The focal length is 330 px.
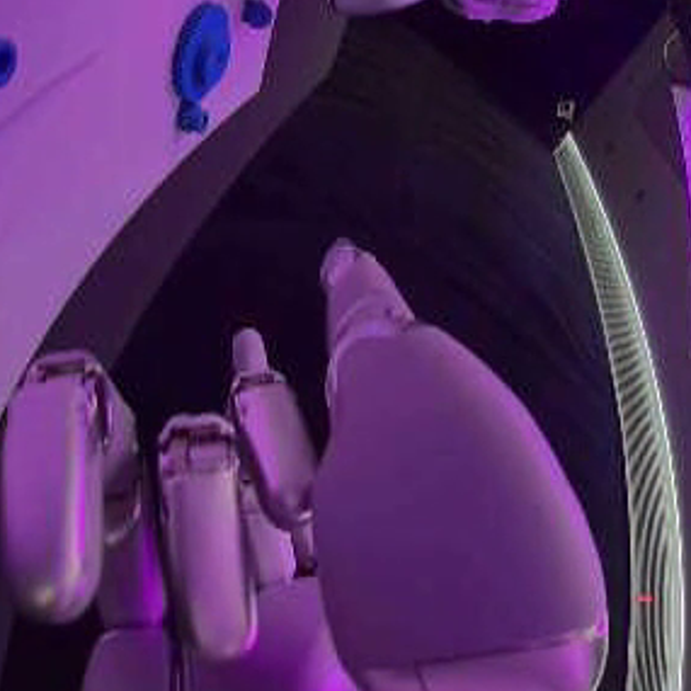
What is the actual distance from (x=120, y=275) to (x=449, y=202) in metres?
1.122

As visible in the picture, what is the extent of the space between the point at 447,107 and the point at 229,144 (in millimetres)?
1569

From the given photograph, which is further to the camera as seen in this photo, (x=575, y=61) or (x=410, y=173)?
(x=575, y=61)

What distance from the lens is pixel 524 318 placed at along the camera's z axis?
1029mm

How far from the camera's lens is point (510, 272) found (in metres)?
1.098

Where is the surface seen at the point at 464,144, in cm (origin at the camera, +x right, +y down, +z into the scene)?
(55.8, -77.5, 140.3)

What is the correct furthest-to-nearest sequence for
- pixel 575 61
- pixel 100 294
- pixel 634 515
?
pixel 575 61, pixel 634 515, pixel 100 294

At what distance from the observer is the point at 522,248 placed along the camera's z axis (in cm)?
120.7

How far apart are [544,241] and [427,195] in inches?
26.11

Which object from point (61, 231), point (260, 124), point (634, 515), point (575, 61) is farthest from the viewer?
point (575, 61)

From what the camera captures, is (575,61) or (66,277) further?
(575,61)

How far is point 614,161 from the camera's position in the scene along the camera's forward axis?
4.911 feet

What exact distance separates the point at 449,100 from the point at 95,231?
1893 mm

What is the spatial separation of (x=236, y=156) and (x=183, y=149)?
172mm

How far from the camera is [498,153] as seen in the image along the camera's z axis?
1.527 metres

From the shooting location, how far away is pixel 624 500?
2.934 ft

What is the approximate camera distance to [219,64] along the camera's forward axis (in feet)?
0.677

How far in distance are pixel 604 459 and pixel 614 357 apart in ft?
1.413

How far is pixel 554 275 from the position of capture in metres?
1.234

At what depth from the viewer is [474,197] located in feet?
3.997

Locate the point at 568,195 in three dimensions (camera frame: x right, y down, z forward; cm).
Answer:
(142.7, -80.7, 175.7)

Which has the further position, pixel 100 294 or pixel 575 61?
pixel 575 61

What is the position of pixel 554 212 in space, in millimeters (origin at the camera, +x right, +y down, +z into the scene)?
(1124, -602, 1525)
